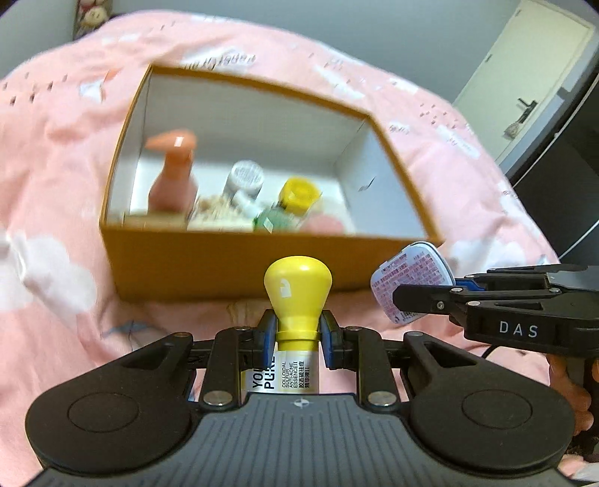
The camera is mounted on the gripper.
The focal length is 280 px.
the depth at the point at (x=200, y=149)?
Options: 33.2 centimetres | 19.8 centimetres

33.2 centimetres

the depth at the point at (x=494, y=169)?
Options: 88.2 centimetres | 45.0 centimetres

88.2 centimetres

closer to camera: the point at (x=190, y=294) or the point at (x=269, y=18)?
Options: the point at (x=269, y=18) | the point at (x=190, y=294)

the point at (x=190, y=294)

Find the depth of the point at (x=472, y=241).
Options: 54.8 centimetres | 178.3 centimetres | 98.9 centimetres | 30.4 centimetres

30.4 centimetres

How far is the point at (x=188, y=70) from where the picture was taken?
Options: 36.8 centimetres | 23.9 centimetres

23.9 centimetres

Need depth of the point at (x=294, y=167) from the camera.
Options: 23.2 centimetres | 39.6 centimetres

39.6 centimetres

